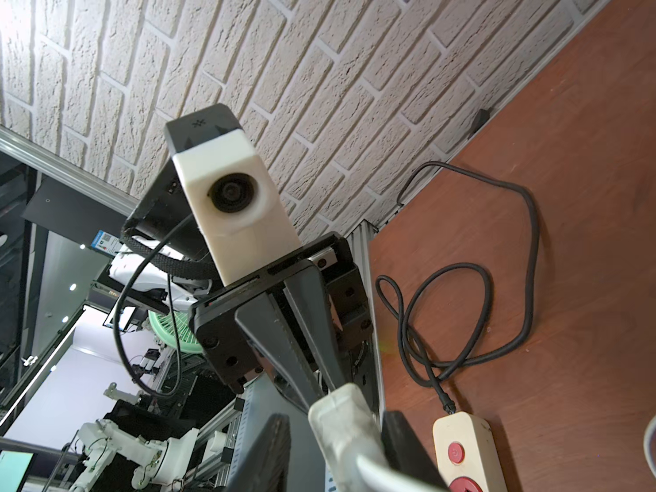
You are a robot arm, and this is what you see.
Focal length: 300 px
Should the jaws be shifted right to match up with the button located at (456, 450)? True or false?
True.
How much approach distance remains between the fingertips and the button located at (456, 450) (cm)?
Approximately 10.7 cm.
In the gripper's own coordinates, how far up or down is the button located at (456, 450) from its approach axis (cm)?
Down by 17.4 cm.
